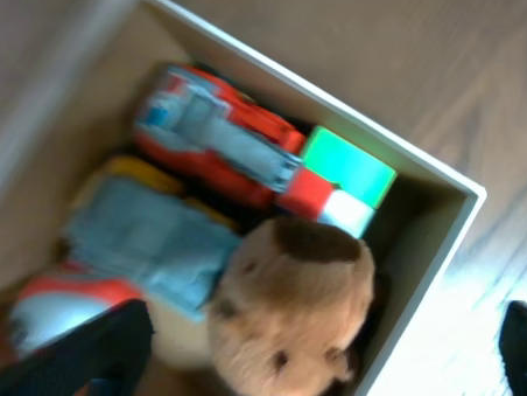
> does the gripper need to shift right to line up with the brown plush
Yes or no?
No
> What is the current distance between the fingertips and the green block? Roughly is fine.
114 millimetres
> How much further along its pointing direction must the tool tip go to reach the level of the brown plush? Roughly is fine.
45 millimetres
